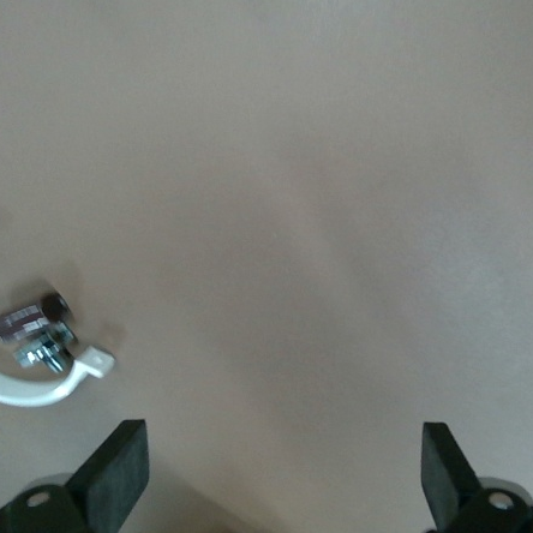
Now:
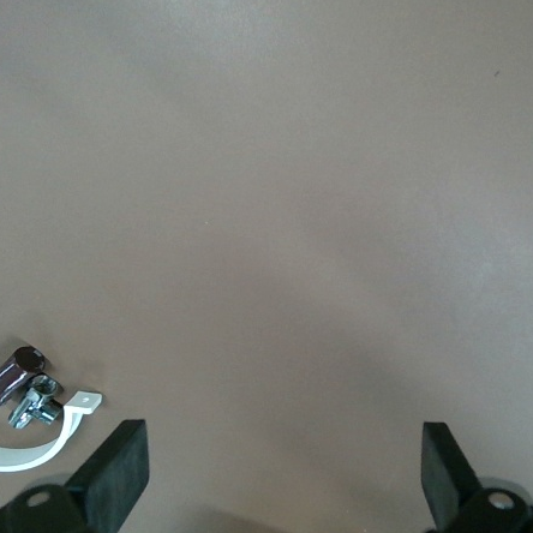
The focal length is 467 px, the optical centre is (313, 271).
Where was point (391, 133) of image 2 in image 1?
[491, 207]
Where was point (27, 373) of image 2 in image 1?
[46, 320]
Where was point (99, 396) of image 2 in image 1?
[111, 360]
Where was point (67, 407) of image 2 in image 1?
[78, 363]
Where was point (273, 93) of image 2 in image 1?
[388, 129]
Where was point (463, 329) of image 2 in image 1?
[483, 402]
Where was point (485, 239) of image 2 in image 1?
out of view
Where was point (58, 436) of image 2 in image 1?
[61, 383]
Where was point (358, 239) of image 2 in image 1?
[417, 294]
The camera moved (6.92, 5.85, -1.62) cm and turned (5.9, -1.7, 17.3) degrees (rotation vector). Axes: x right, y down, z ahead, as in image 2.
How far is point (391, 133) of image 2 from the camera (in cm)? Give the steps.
Same point in image 1: (491, 207)
Lens distortion: small
Corrected for the turn = (491, 207) rotated by (-5.9, 1.7, -17.3) degrees = (484, 203)
Disparity in x = 484 - 391 = 93 px
Pixels from centre = 484 - 313 = 171 px
Depth = (focal length · move right - pixels from centre · move ahead) / disparity = (467 · 6.92 - 171 · (-1.62)) / 93 = (3231.64 - (-277.02)) / 93 = 3508.66 / 93 = 37.7 cm
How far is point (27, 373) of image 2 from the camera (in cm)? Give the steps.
Same point in image 1: (46, 320)
Lens distortion: small
Corrected for the turn = (46, 320) rotated by (-5.9, 1.7, -17.3) degrees = (91, 444)
Disparity in y = 444 - 373 = 71 px
Pixels from centre = 444 - 271 = 173 px
Depth = (focal length · move down - pixels from centre · move ahead) / disparity = (467 · 5.85 - 173 · (-1.62)) / 71 = (2731.95 - (-280.26)) / 71 = 3012.21 / 71 = 42.4 cm
